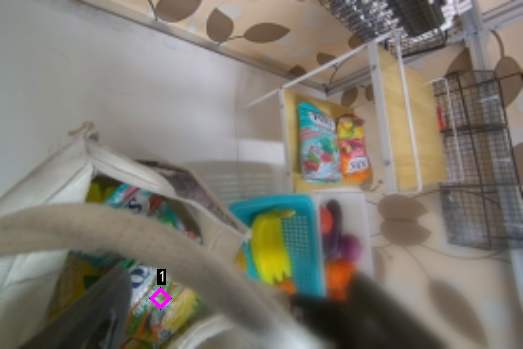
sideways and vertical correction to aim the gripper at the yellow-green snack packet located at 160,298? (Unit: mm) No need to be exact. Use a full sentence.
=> The planar move that aligns the end effector with the yellow-green snack packet located at 160,298 is 98 millimetres to the left and 181 millimetres down.
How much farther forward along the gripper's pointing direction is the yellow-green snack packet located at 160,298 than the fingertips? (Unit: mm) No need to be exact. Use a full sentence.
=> To be level with the yellow-green snack packet located at 160,298, the gripper must still advance 114 millimetres.
